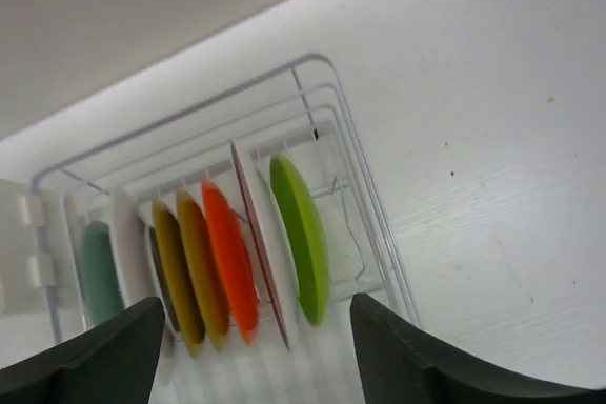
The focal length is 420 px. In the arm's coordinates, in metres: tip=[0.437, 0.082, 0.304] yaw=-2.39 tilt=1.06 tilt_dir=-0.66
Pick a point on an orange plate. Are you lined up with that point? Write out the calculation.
Orange plate: at (228, 245)
Where the gripper would land if it went straight down: (345, 310)
Gap right in the picture: about -0.065 m
Gap up in the picture: about 0.046 m
Picture right, in the arm's axes = (cos(yaw), sin(yaw)) = (cos(-2.39), sin(-2.39)) = (-0.731, -0.683)
Picture up, in the arm's axes = (-sin(yaw), cos(yaw)) = (0.683, -0.731)
Move = gap right * picture right + gap up * picture up = -0.065 * (-0.731, -0.683) + 0.046 * (0.683, -0.731) = (0.079, 0.011) m
Goal = tip + move = (0.437, 0.082) + (0.079, 0.011) = (0.516, 0.093) m
Distance to move = sqrt(0.079^2 + 0.011^2) = 0.080 m
Lined up (within 0.02 m)? 0.080 >= 0.02, so no
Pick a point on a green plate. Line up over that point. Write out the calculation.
Green plate: at (301, 215)
Where the gripper would land if it went straight down: (345, 310)
Gap right in the picture: about -0.013 m
Gap up in the picture: about 0.065 m
Picture right, in the arm's axes = (cos(yaw), sin(yaw)) = (cos(-2.39), sin(-2.39)) = (-0.731, -0.683)
Picture up, in the arm's axes = (-sin(yaw), cos(yaw)) = (0.683, -0.731)
Move = gap right * picture right + gap up * picture up = -0.013 * (-0.731, -0.683) + 0.065 * (0.683, -0.731) = (0.054, -0.039) m
Goal = tip + move = (0.437, 0.082) + (0.054, -0.039) = (0.491, 0.043) m
Distance to move = sqrt(0.054^2 + (-0.039)^2) = 0.067 m
Lined up already (within 0.02 m)? 0.067 >= 0.02, so no
